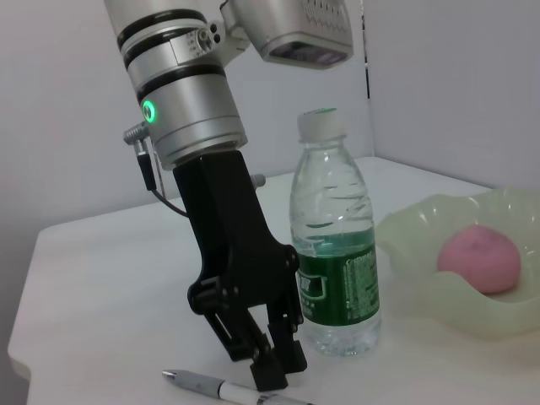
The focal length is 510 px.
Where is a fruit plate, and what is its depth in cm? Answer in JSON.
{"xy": [422, 221], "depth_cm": 50.1}
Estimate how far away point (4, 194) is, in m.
0.802
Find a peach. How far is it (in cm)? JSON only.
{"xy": [477, 258], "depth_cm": 42.5}
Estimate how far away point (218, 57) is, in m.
0.316
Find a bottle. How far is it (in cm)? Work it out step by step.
Location: (334, 232)
Edge pixels: (320, 110), (345, 354)
Span in pixels = √((345 − 320)² + (354 − 110)²) = 245 px
Actual span ≈ 17.8 cm
Distance = focal length × actual span ÷ span in pixels = 510 × 17.8 ÷ 245 = 37.1 cm
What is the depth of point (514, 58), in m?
0.623
